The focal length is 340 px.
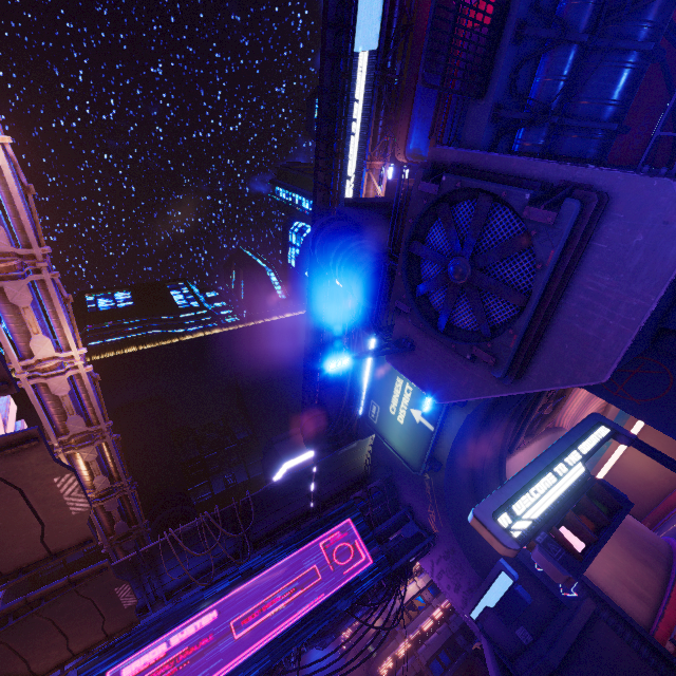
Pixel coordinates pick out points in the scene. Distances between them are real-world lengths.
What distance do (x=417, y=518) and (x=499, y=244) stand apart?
66.4 feet

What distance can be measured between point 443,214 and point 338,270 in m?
9.51

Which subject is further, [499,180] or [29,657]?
[29,657]

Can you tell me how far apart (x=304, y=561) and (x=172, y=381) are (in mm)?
65594

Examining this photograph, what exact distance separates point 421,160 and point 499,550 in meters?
37.1

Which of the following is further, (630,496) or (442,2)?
(630,496)

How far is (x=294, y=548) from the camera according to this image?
18531 millimetres

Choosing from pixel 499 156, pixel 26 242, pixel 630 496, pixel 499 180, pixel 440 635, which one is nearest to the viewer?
pixel 499 180

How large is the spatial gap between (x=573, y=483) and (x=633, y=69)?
9.52m

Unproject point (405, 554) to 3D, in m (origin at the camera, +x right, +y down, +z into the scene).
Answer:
(4.09, 13.16, 20.59)

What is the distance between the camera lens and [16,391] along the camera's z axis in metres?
5.84

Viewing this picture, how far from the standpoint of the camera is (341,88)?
38500mm

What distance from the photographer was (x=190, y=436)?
258 feet

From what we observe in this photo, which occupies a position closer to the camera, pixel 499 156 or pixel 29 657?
pixel 499 156

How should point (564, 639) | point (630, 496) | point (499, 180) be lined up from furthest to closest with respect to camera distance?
point (630, 496), point (564, 639), point (499, 180)

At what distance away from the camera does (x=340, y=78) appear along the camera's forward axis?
125ft

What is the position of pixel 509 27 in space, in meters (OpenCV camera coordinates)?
(3.81, -6.88, 7.50)

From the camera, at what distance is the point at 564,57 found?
774 centimetres

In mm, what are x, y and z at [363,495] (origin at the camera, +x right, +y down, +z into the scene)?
(1747, 10658, 22812)

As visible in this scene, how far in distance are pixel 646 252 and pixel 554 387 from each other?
3363 millimetres

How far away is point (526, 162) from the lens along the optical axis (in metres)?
7.43

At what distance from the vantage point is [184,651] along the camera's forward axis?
14867 mm

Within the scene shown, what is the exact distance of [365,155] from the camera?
38.1 meters
